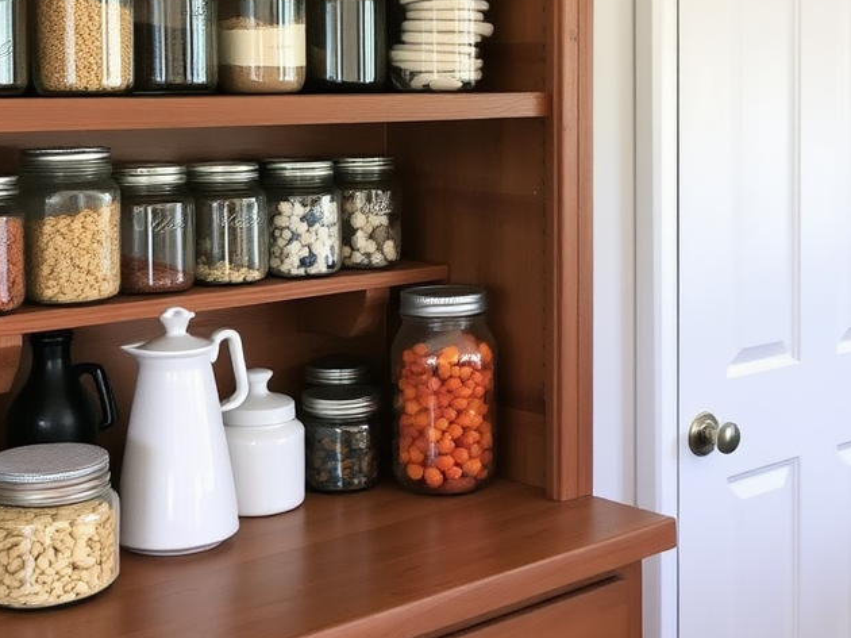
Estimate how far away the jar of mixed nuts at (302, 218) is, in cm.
223.6
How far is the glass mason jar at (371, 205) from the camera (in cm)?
235.5
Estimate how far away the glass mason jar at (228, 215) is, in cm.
215.0
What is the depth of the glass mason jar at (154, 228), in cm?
207.2
